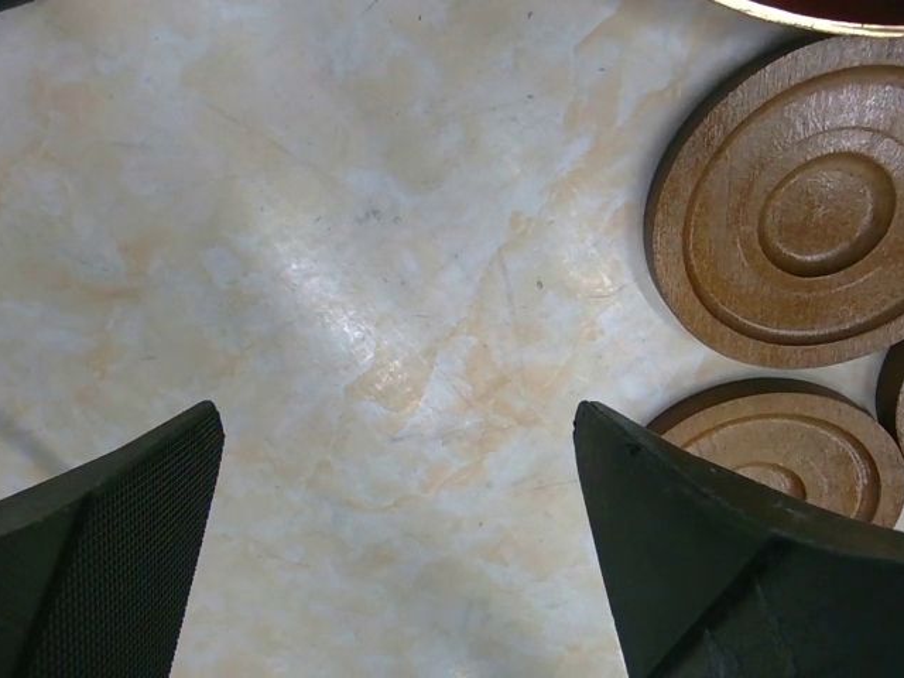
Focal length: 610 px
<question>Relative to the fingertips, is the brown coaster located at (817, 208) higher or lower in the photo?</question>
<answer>In the photo, the brown coaster located at (817, 208) appears higher than the fingertips.</answer>
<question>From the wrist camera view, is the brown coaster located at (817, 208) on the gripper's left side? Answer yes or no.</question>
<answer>No</answer>
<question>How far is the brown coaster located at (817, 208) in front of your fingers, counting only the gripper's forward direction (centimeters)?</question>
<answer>Around 8.1 cm forward.</answer>
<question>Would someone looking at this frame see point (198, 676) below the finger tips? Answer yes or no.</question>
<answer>Yes.</answer>
